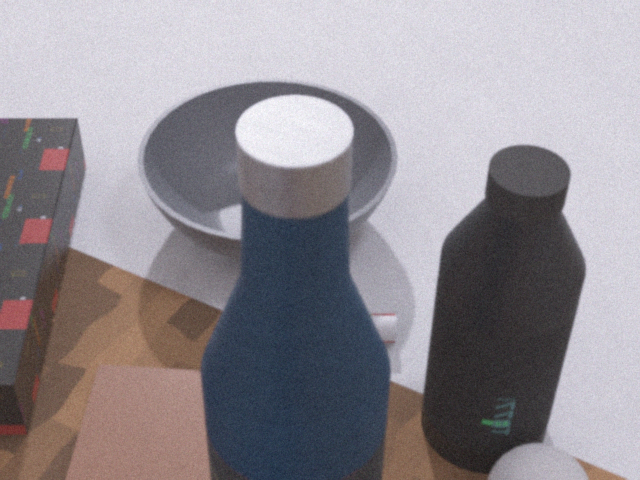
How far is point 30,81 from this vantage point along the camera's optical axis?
69.1cm

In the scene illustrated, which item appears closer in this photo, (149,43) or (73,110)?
(73,110)

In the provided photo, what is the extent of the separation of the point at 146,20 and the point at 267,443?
48.9 centimetres

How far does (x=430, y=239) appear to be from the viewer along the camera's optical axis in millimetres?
587

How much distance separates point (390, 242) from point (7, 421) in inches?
8.69

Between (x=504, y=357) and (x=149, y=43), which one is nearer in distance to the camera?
(x=504, y=357)

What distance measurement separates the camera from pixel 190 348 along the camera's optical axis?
527 mm

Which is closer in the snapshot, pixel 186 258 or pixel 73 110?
pixel 186 258

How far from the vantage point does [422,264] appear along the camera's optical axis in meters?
0.57

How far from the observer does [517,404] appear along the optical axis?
442mm

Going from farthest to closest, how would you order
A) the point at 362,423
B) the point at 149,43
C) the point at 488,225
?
the point at 149,43, the point at 488,225, the point at 362,423

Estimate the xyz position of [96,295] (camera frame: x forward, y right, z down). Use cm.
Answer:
(55.2, -11.5, 2.8)

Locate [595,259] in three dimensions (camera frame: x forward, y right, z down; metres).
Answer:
(0.577, 0.147, 0.010)

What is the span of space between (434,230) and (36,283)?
0.707ft

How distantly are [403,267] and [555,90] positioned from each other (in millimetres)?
195

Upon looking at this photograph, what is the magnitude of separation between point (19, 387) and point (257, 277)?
0.22 m

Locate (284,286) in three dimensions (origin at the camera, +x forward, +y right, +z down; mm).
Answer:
(293, -10, 13)

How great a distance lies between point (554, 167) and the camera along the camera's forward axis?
15.55 inches

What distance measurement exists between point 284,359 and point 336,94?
32.1 cm

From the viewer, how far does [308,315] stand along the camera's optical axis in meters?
0.30

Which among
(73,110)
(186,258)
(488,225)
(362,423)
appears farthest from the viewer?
(73,110)

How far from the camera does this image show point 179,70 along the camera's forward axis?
70.2 centimetres

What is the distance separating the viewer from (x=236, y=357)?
1.030 ft
